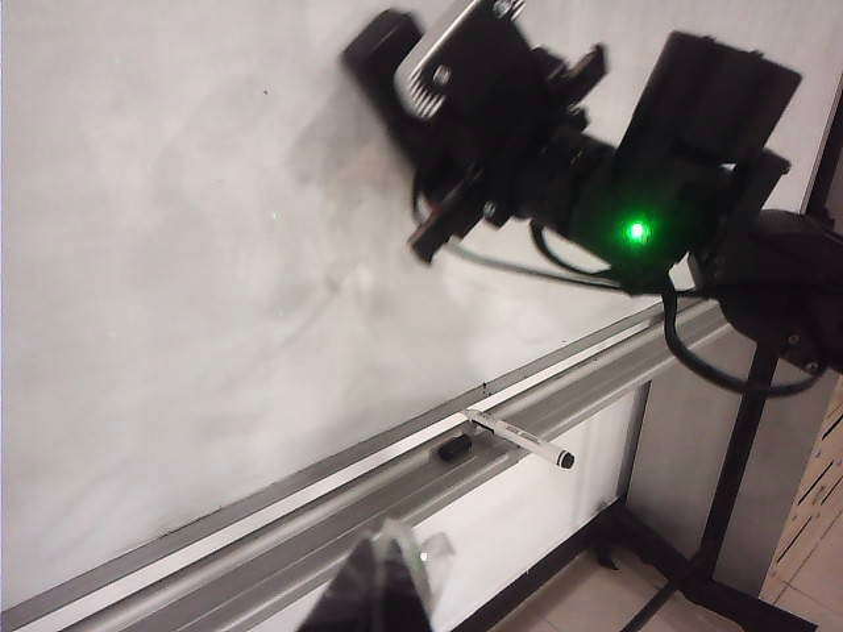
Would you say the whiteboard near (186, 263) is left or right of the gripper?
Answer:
left
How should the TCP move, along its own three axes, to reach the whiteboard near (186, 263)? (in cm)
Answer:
left 14.0 cm / down 6.6 cm / forward 26.3 cm
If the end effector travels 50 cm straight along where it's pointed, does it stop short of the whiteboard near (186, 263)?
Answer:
no
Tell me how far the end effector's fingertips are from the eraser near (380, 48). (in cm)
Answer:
32.8 cm
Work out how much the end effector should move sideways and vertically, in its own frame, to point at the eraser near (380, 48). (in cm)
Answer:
left 2.5 cm / up 4.7 cm
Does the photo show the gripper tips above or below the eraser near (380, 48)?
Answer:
below
